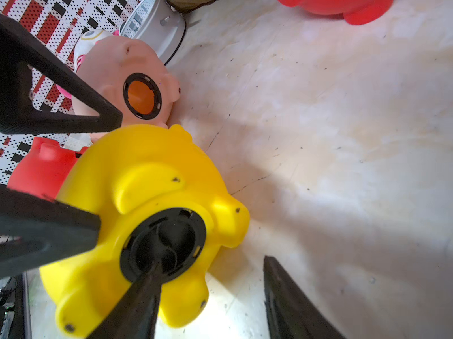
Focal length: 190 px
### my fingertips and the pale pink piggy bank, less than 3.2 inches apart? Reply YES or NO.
NO

